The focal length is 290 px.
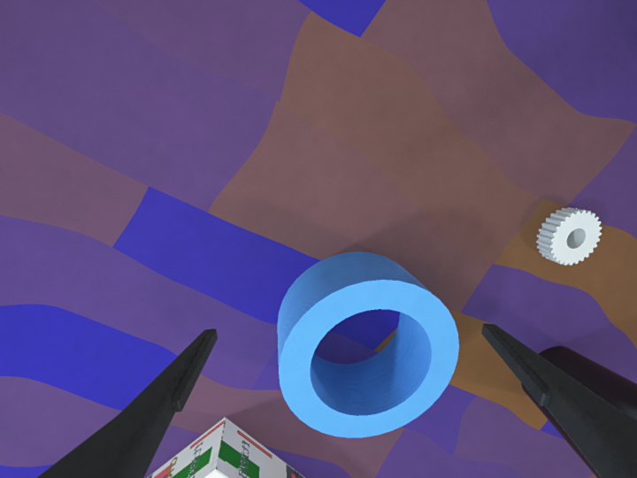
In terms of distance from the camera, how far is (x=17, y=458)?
21.2 centimetres

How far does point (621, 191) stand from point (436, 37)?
18.9 centimetres

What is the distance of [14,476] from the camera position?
0.710ft

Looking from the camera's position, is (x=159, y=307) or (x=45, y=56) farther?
(x=159, y=307)

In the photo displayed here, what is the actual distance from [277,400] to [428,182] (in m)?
0.201

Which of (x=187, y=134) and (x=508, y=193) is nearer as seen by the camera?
(x=187, y=134)

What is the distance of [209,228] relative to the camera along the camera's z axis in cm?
18.7

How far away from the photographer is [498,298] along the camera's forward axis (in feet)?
0.777

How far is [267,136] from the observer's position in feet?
0.580

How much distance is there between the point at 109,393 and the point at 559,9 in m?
0.391

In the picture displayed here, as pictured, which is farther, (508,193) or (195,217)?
(508,193)

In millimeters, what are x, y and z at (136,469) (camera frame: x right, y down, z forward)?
(-41, 52, 66)

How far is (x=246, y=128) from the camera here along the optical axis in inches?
6.84

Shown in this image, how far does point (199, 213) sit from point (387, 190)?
0.123 meters

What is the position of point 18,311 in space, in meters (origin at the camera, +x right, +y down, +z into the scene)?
(-0.188, 0.045, 0.184)

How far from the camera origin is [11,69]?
0.150 m

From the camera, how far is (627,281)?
25.2 cm
